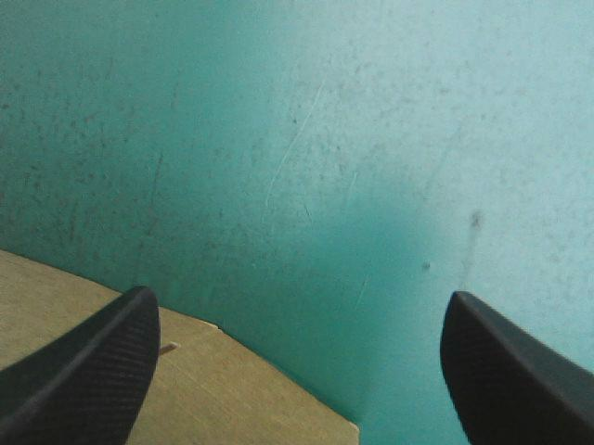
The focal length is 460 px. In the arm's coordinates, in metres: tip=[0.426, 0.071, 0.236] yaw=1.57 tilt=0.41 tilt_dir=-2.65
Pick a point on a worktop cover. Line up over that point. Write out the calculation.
Worktop cover: pixel (306, 140)
Going straight down, the gripper lands at: (348, 256)
Gap right in the image ≈ -0.026 m
Gap up in the image ≈ 0.068 m
Image right, in the arm's axes = (cos(yaw), sin(yaw)) = (cos(1.57), sin(1.57)) = (0.001, 1.000)
Image up, in the arm's axes = (-sin(yaw), cos(yaw)) = (-1.000, 0.001)
Move = gap right × image right + gap up × image up = -0.026 × (0.001, 1.000) + 0.068 × (-1.000, 0.001) = (-0.068, -0.026) m
Goal = tip + move = (0.426, 0.071) + (-0.068, -0.026) = (0.358, 0.045) m
Distance to move = √((-0.068)² + (-0.026)²) = 0.073 m
Already lined up (within 0.02 m)? 0.073 ≥ 0.02, so no
